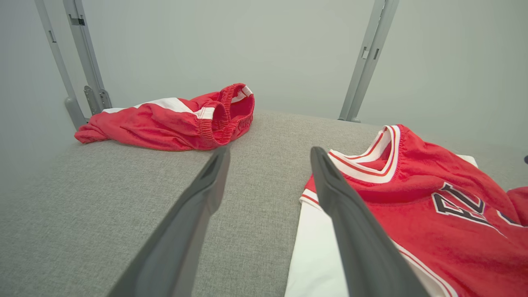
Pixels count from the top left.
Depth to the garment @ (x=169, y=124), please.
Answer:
roughly 29.3 cm
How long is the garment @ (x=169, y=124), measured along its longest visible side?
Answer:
roughly 28.0 cm
